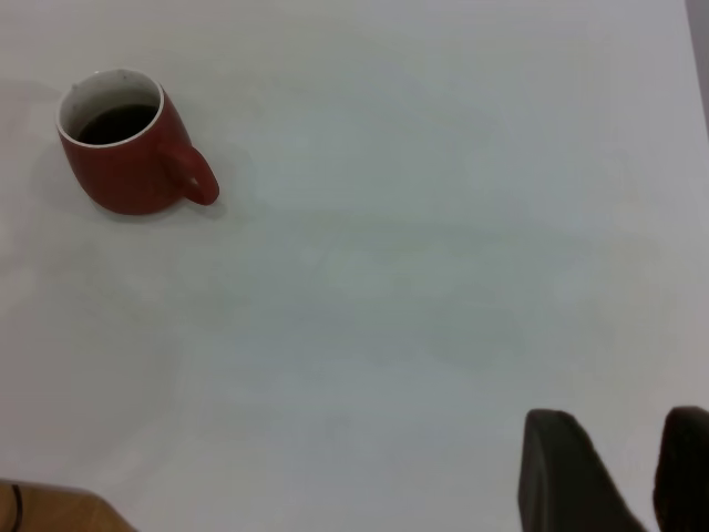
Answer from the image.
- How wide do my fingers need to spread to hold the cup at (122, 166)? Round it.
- 10 centimeters
